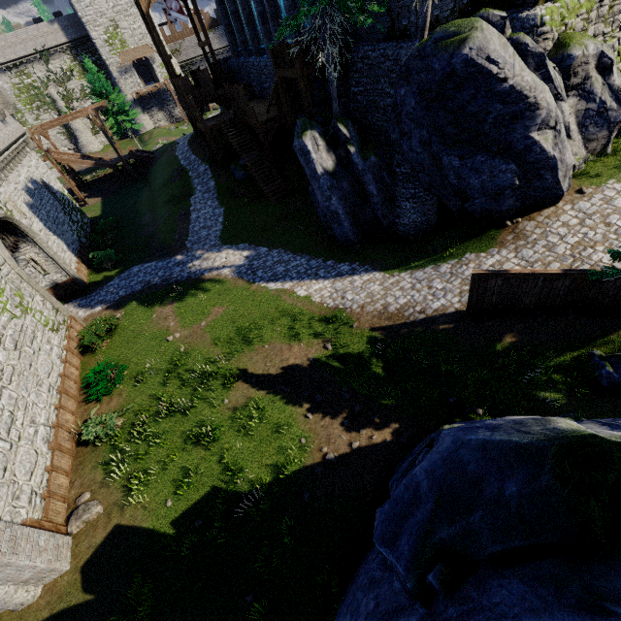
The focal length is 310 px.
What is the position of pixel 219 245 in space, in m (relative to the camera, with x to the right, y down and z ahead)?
(-6.43, -4.57, 22.00)

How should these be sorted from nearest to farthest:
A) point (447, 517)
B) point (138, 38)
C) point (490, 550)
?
point (490, 550) < point (447, 517) < point (138, 38)

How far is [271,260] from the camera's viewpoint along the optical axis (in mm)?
19172

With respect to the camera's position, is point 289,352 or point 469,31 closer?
point 469,31

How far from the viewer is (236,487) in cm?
1018

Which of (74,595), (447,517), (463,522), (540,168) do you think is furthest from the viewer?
(540,168)

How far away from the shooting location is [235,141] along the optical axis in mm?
25703

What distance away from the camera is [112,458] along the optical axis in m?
12.1

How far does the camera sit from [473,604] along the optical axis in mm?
3977

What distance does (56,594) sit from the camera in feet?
30.6

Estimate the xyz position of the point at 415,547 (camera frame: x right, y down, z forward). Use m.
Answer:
(1.84, 4.15, 5.43)

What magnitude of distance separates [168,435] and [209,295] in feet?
27.5

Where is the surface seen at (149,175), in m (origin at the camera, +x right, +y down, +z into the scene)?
(-18.62, -15.69, 36.00)

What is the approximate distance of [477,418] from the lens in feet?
32.9

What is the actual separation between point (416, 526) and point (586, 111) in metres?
15.8

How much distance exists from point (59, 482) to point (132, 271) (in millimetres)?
14879

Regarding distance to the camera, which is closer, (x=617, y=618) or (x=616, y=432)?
(x=617, y=618)

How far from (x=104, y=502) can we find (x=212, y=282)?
38.6 ft

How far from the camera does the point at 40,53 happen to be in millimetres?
46281

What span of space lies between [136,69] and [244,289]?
2209 inches

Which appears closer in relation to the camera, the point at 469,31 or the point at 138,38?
the point at 469,31

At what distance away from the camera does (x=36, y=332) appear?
1502cm

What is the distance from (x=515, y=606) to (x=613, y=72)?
55.7 ft
